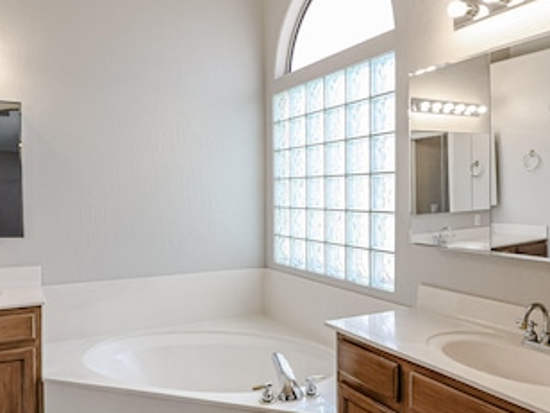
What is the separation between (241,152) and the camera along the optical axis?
3703 mm

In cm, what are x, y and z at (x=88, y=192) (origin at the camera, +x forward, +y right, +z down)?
(319, -117, -9)

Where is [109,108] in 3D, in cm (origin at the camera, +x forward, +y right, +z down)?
(323, -106, -63)

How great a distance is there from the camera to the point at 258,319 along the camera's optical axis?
3.67m

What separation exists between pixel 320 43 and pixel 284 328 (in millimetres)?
1901

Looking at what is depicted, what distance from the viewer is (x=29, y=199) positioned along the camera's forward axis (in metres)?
3.01

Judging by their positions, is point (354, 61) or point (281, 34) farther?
point (281, 34)

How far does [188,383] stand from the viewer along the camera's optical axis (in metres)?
3.22

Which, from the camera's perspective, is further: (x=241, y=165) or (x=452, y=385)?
(x=241, y=165)

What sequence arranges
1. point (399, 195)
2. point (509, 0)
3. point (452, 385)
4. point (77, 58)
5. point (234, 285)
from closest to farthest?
point (452, 385), point (509, 0), point (399, 195), point (77, 58), point (234, 285)

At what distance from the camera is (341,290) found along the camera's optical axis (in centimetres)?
296

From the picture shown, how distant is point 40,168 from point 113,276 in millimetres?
802

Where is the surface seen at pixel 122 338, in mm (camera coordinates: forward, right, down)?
(3157, -940, 807)

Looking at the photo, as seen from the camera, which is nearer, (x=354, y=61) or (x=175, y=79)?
(x=354, y=61)

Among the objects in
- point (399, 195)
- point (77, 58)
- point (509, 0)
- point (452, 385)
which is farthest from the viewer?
point (77, 58)

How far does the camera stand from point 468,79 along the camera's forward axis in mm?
2181

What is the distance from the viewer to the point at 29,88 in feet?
9.82

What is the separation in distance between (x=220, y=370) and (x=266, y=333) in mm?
371

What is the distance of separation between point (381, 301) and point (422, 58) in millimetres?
1231

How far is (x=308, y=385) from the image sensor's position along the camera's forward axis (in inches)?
95.3

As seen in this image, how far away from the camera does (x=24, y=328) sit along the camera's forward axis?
2528 mm

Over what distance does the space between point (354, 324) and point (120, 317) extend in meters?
1.75

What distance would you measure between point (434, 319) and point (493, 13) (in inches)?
51.0
